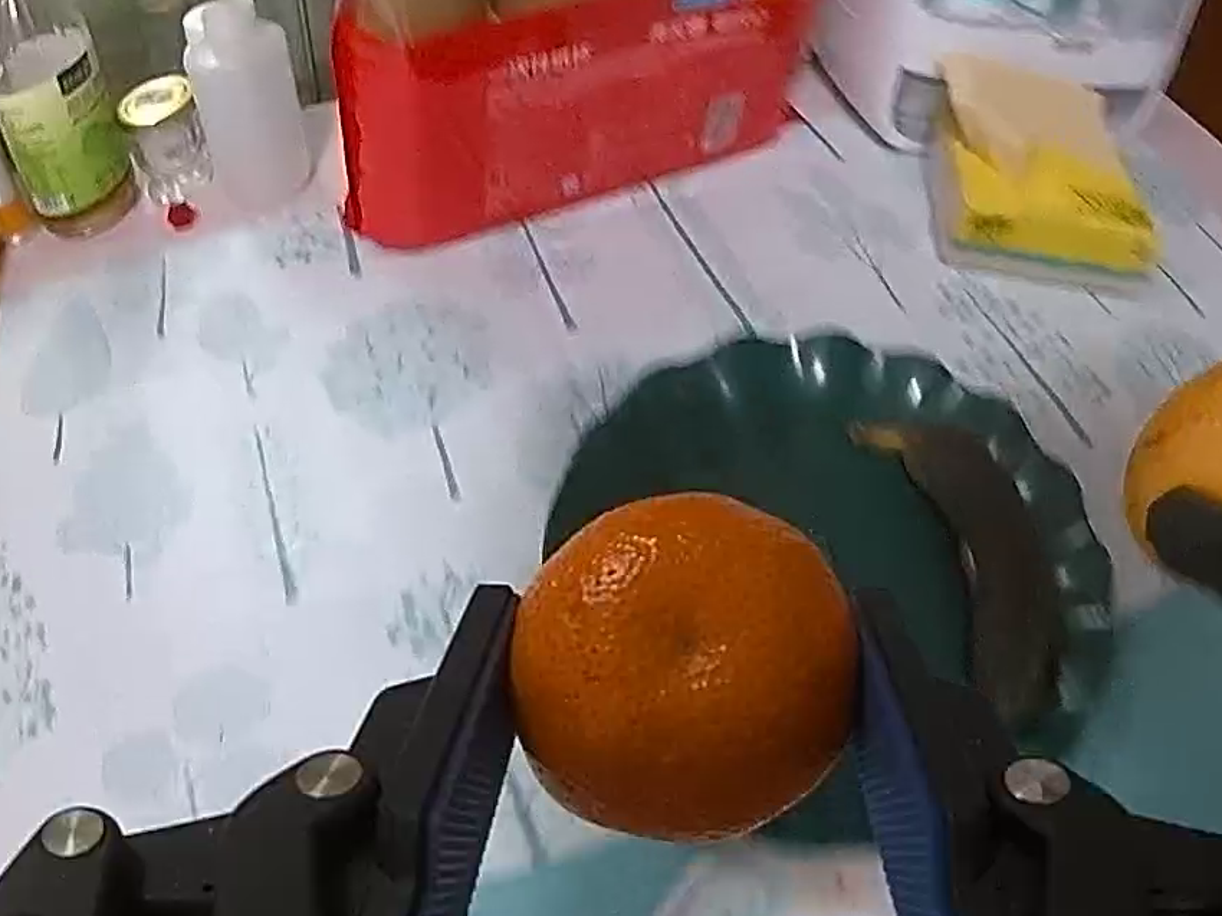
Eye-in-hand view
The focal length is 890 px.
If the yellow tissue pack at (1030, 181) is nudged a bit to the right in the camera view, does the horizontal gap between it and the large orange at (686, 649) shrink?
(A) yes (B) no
(B) no

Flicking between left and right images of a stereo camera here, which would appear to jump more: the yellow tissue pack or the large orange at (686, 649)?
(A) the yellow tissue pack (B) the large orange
(B) the large orange

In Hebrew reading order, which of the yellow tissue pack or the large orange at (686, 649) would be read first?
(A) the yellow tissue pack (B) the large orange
(A) the yellow tissue pack

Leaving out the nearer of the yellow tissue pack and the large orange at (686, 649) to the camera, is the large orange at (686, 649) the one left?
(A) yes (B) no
(B) no

